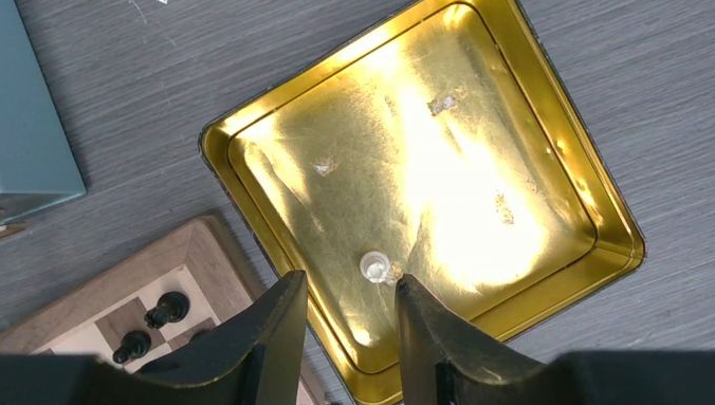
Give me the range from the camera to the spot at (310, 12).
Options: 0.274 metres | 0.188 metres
0.274 metres
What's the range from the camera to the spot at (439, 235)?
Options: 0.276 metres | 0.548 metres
0.276 metres
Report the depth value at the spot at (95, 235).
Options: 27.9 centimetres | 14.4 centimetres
27.9 centimetres
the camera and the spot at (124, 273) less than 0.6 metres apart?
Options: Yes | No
Yes
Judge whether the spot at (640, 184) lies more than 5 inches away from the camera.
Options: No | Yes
Yes
